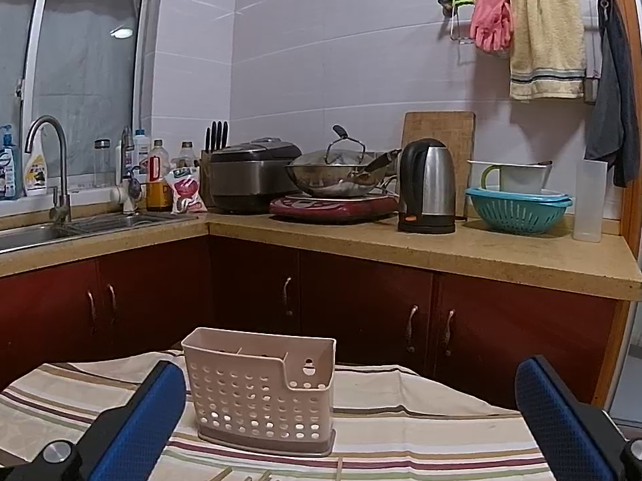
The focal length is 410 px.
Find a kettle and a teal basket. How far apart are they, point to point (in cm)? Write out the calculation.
Kettle: pixel (426, 166), depth ≈ 95.0 cm
Teal basket: pixel (507, 211), depth ≈ 98.7 cm
Offset across the image ≈ 24.2 cm
Depth offset = 98.7 - 95.0 = 3.7 cm
Distance = √(offset across the image² + depth offset²) = √(24.2² + 3.7²) = 24.5 cm
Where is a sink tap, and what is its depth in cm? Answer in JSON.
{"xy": [60, 214], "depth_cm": 111.8}
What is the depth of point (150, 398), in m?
0.090
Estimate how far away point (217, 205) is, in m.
1.341
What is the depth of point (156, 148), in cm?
139.3
